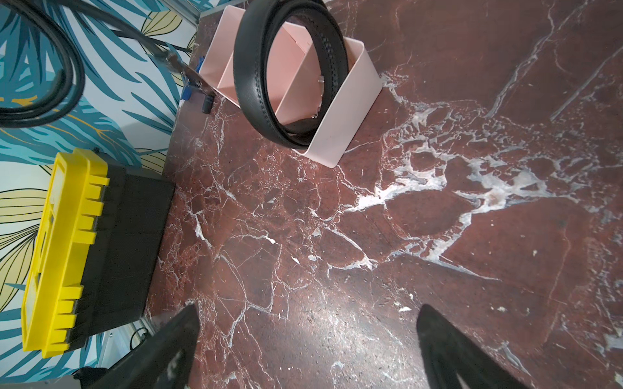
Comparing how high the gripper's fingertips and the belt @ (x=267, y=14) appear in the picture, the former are lower.
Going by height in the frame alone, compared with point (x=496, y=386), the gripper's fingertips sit higher.
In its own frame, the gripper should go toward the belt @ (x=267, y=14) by 3 centimetres to the left and 12 centimetres up.
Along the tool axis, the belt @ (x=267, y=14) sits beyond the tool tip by 13 centimetres.
